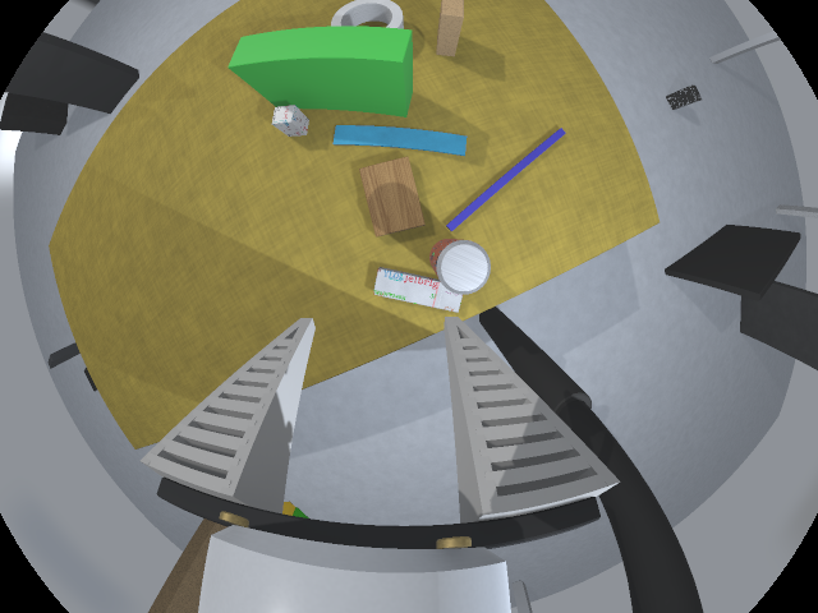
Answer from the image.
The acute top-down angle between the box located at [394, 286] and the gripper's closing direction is 13°.
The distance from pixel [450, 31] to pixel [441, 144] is 174 millimeters.
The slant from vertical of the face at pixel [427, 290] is 90°.
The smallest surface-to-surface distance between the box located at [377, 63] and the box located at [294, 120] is 19 millimeters.
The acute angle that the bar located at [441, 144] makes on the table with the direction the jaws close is 7°.
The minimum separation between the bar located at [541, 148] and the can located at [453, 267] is 10 millimeters.
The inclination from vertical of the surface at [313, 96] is 0°.
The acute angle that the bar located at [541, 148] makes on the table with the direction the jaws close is 42°.
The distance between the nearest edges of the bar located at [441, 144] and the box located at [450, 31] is 143 millimeters.
